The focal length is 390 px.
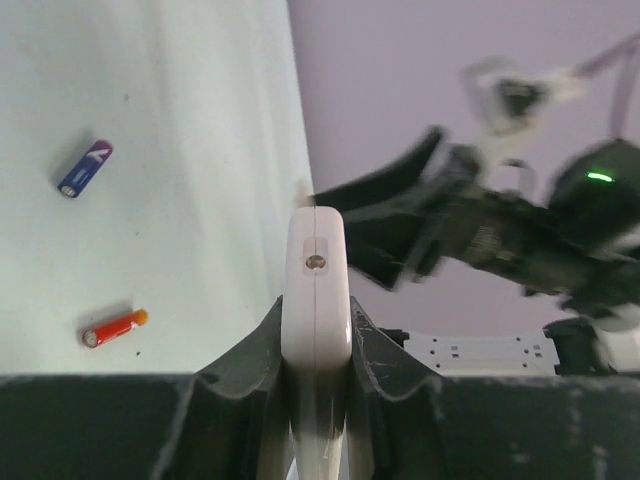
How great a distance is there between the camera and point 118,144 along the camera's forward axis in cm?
24.8

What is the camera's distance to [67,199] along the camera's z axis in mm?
206

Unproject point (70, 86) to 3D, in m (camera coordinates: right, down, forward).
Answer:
(-0.141, -0.087, 0.215)

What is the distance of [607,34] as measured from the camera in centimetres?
67.4

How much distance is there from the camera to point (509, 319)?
2.626 ft

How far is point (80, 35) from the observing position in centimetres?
22.6

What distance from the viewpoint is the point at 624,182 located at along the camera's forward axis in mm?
224

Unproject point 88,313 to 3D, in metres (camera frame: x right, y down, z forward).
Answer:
(-0.129, 0.038, 0.212)

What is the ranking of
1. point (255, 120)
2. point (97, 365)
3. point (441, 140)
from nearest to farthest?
point (97, 365), point (441, 140), point (255, 120)

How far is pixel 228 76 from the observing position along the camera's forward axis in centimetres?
43.2

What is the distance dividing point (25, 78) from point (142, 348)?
0.164 metres

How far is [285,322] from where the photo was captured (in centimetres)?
9.4

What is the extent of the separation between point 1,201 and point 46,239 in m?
0.026

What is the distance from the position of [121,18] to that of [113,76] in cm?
4.7

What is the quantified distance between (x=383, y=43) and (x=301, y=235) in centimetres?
76.9

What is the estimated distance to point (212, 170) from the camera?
1.218 ft

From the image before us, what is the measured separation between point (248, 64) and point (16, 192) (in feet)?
1.247

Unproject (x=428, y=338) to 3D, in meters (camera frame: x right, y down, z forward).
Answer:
(0.141, 0.128, 0.526)

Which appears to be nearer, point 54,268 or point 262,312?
point 54,268

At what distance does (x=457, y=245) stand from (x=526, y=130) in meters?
0.083

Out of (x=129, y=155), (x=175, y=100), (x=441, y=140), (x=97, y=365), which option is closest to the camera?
(x=97, y=365)

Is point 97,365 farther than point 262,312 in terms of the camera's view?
No

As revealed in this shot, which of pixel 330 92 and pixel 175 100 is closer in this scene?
pixel 175 100
